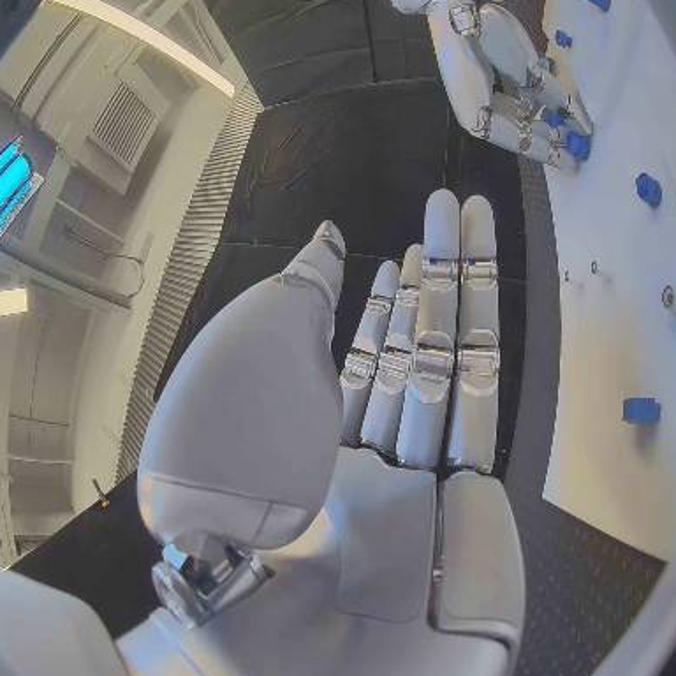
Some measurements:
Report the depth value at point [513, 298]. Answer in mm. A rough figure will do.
about 622 millimeters
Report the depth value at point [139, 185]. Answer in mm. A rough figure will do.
about 1448 millimeters
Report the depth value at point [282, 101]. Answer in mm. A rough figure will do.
about 1102 millimeters
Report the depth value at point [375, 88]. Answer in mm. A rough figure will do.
about 914 millimeters
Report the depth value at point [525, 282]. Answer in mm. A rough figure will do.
about 613 millimeters
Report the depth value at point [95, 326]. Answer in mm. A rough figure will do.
about 1325 millimeters
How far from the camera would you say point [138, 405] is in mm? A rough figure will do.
about 1026 millimeters
